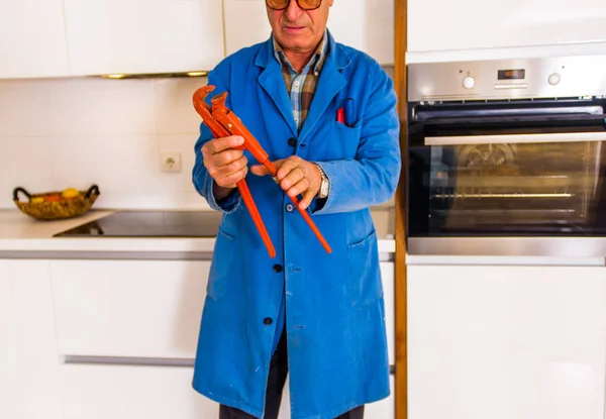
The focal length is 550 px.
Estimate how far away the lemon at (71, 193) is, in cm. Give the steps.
Opposite edges: (61, 193), (79, 192)
Physical span: about 6.2 cm
Apparent span = sqrt((79 - 61)^2 + (193 - 192)^2) = 18 px
Depth = focal length * physical span / apparent span = 550 * 6.2 / 18 = 189.4 cm
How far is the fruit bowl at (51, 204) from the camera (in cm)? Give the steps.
Opposite edges: (13, 198), (99, 195)
Physical span: about 27.5 cm
Apparent span = sqrt((99 - 13)^2 + (198 - 195)^2) = 86 px
Depth = focal length * physical span / apparent span = 550 * 27.5 / 86 = 175.9 cm
